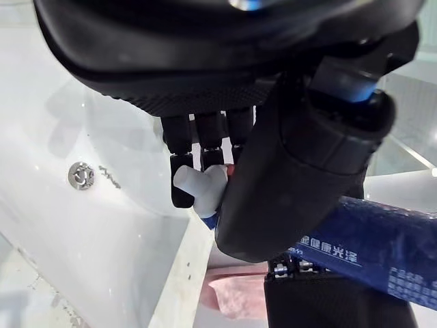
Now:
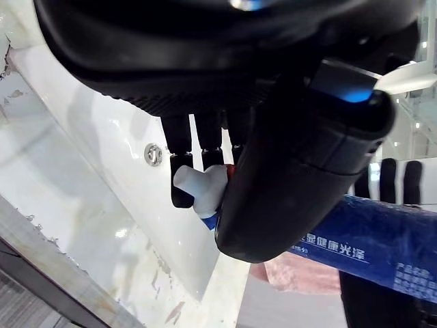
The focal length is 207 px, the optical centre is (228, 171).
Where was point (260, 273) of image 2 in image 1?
[212, 302]
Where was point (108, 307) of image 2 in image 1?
out of view
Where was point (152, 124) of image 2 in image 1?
[76, 141]
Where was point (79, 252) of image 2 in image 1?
out of view
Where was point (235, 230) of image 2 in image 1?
on the gripper
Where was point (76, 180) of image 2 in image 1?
out of view
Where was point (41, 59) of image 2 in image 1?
out of view
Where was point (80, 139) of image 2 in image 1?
out of view
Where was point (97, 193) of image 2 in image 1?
out of view
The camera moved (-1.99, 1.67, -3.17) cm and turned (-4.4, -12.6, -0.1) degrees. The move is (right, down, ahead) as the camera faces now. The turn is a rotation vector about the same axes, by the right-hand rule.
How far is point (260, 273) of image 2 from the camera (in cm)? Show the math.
Match in image 1: (212, 302)
Lens distortion: small
With the camera's turn undone = (212, 302) rotated by (4.4, 12.6, 0.1) degrees = (257, 282)
Parallax in y = 282 - 273 = 9 px, too small to triangulate
Depth ≈ 84.0 cm
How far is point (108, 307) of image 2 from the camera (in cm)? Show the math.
Match in image 1: out of view, so can't triangulate
Depth ≈ 26.4 cm
